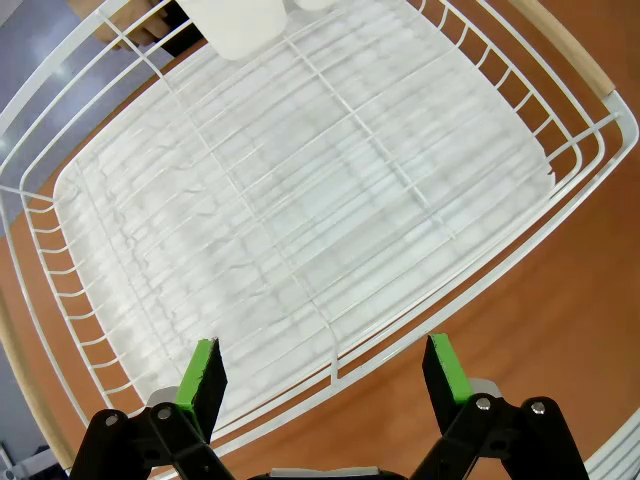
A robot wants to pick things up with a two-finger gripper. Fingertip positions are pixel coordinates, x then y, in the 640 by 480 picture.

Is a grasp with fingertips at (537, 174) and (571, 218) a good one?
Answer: Yes

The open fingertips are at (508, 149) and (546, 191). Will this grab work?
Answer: No

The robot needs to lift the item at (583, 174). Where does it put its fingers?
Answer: [[535, 194], [557, 222]]

